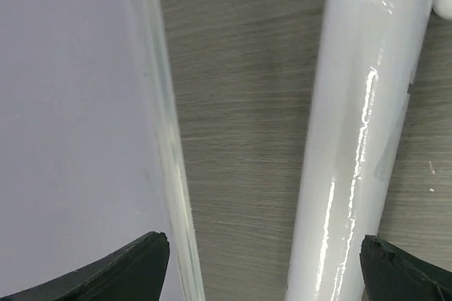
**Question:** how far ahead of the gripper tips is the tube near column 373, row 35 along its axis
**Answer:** about 113 mm

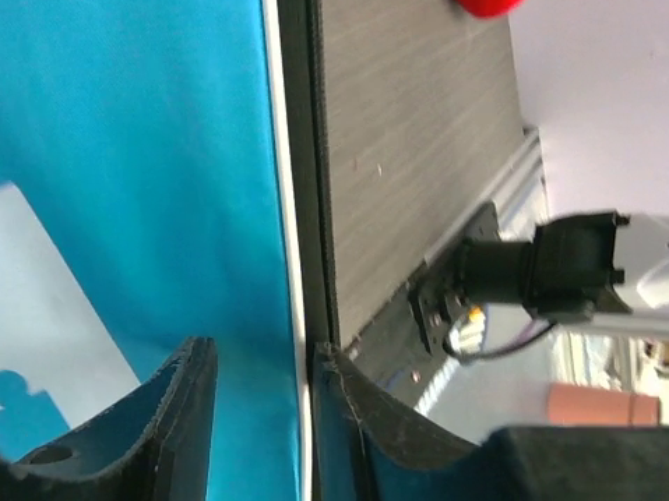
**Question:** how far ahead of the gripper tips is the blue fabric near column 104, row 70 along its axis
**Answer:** about 50 mm

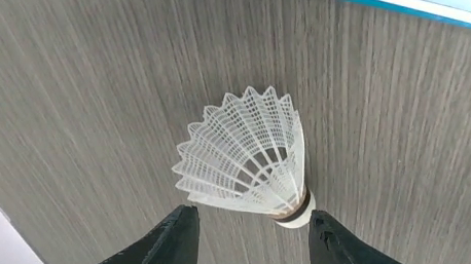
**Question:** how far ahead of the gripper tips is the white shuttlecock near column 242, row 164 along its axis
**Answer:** about 51 mm

